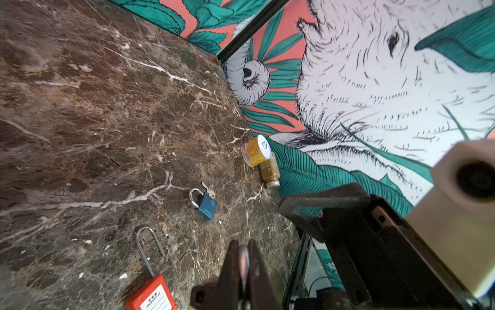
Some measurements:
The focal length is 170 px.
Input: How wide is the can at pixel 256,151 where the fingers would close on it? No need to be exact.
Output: 9cm
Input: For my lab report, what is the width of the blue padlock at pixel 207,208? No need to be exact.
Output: 3cm
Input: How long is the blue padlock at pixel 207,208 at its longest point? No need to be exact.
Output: 6cm
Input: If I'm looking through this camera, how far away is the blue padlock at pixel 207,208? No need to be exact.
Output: 32cm
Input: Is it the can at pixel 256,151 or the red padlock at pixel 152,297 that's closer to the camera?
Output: The red padlock
